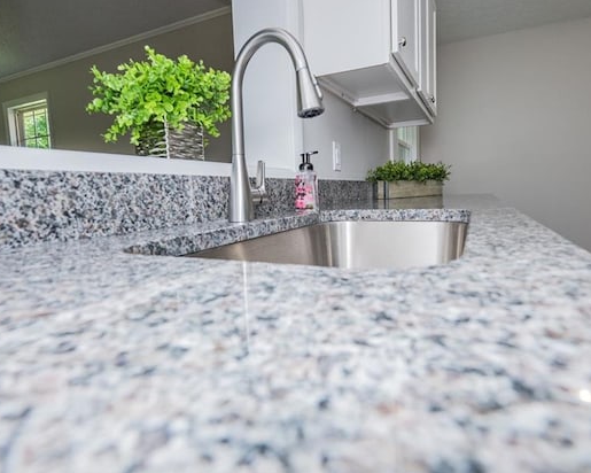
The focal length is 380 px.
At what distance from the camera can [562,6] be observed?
281cm

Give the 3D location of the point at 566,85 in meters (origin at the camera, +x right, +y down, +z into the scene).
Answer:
(2.38, -1.33, 3.18)

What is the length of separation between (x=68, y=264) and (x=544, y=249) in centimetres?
52

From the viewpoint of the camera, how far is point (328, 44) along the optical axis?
136cm

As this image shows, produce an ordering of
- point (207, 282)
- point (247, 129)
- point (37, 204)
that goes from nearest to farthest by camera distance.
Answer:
point (207, 282), point (37, 204), point (247, 129)

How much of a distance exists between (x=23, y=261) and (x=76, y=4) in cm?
340

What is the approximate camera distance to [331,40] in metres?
1.36

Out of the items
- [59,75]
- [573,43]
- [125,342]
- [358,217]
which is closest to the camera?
[125,342]

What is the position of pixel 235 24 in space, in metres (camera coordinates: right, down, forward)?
(-0.22, -0.77, 1.37)

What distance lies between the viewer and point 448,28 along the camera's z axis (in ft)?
10.4

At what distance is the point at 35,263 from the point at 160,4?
10.2 ft

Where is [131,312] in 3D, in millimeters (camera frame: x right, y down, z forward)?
(-107, 50, 259)

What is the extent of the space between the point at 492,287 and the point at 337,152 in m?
1.52

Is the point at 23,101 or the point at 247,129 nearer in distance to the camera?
the point at 247,129

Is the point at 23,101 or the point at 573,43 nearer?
the point at 573,43

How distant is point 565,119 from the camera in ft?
10.6

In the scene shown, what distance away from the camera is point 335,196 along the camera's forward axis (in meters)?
1.67

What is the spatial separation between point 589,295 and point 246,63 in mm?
850

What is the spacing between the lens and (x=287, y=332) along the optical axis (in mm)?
211

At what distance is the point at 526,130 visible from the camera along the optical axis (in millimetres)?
3374

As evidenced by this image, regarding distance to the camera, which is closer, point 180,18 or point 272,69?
point 272,69

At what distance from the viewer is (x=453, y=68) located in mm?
3560

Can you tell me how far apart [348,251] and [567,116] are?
3239mm
